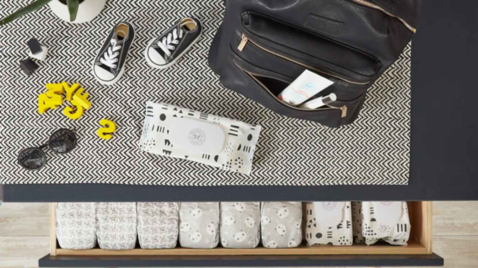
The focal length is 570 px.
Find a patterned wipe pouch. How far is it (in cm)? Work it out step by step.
Position in the image: (199, 137)
Edges: (143, 125), (253, 150)
Apparent size = √((253 - 143)² + (150 - 125)²) = 113 px
True size ≈ 21.9 cm
Distance from the camera = focal length · true size / apparent size = 570 · 21.9 / 113 = 110.5 cm
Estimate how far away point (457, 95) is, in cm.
114.8
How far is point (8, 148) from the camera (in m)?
1.133
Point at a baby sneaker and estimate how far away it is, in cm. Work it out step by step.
Position in the image: (113, 54)
Edges: (101, 83), (127, 22)
Apparent size = √((127 - 101)² + (83 - 22)²) = 66 px
True size ≈ 12.7 cm
Distance from the camera = focal length · true size / apparent size = 570 · 12.7 / 66 = 109.7 cm
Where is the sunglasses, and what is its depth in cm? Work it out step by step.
Position in the image: (54, 144)
Edges: (20, 164), (74, 134)
Apparent size = √((74 - 20)² + (164 - 134)²) = 62 px
True size ≈ 12.1 cm
Distance from the camera = focal length · true size / apparent size = 570 · 12.1 / 62 = 111.2 cm
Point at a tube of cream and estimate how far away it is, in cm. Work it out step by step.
Position in the image: (304, 88)
Edges: (280, 99), (326, 78)
Apparent size = √((326 - 280)² + (99 - 78)²) = 51 px
True size ≈ 8.7 cm
Distance from the camera = focal length · true size / apparent size = 570 · 8.7 / 51 = 97.2 cm
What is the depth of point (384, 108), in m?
1.145
